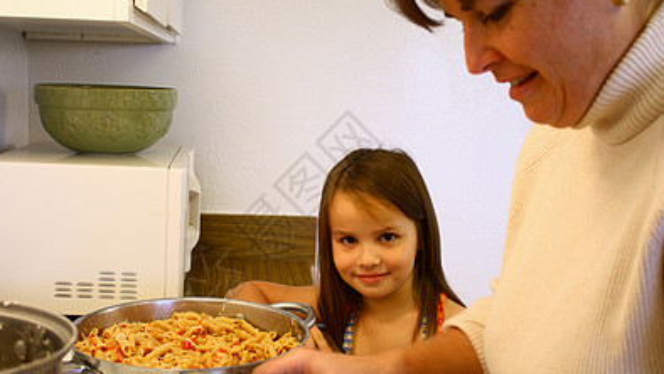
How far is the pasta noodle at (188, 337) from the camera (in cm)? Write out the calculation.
Edge pixels: (77, 341), (301, 340)
Physical size ≈ 34.6 cm
Size in pixels = √((301 − 77)² + (341 − 340)²) = 224 px
Focal length ≈ 800 px
Distance = focal length × physical size / size in pixels = 800 × 34.6 / 224 = 123.6 cm
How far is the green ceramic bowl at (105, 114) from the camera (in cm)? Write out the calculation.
Edge pixels: (34, 100), (176, 105)
Physical size ≈ 29.4 cm
Size in pixels = √((176 − 34)² + (105 − 100)²) = 142 px
Distance = focal length × physical size / size in pixels = 800 × 29.4 / 142 = 165.6 cm
